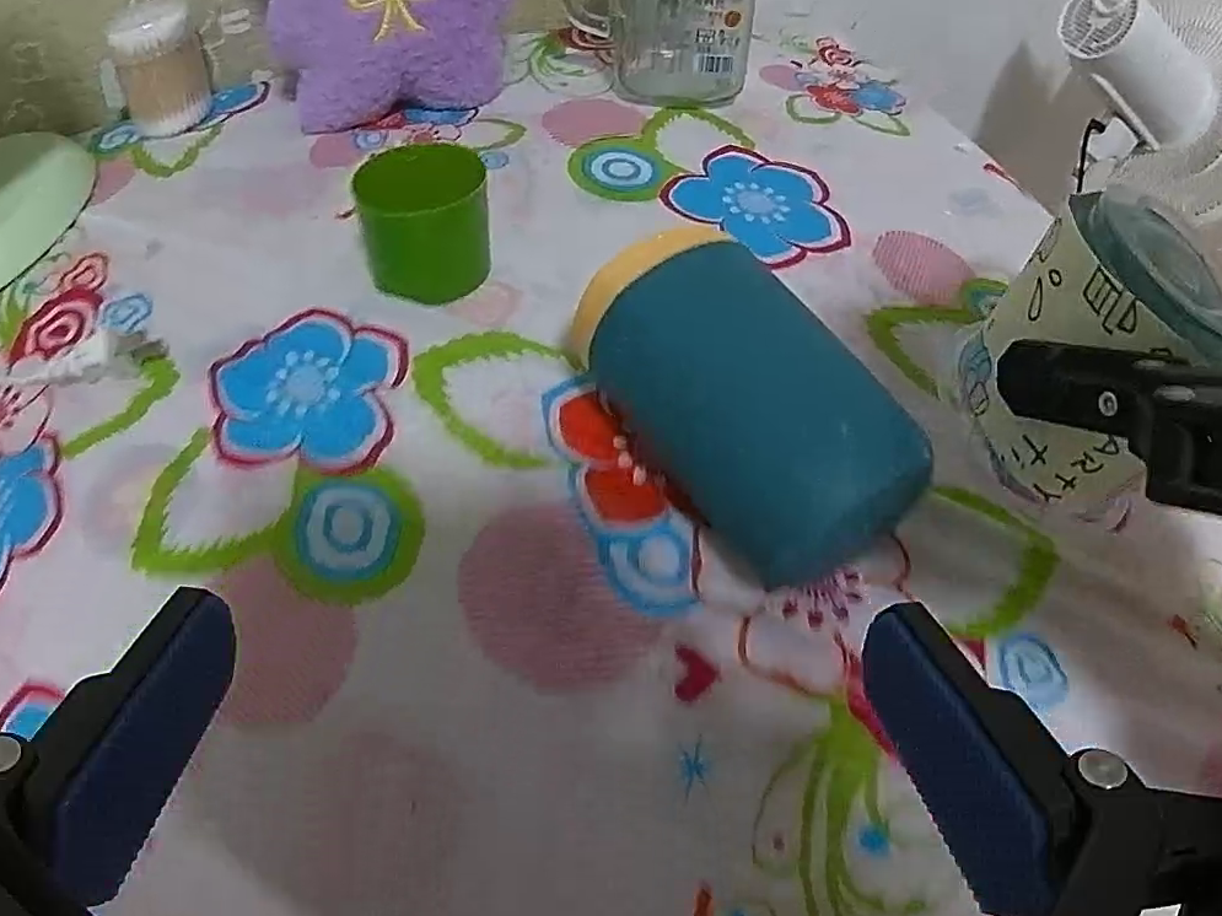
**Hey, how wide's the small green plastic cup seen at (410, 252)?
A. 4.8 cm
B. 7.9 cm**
A

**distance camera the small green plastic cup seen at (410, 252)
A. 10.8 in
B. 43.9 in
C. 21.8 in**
A

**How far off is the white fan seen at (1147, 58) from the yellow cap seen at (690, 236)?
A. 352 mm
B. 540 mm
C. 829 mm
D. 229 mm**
B

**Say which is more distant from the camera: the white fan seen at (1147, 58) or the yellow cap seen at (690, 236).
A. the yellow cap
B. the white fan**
B

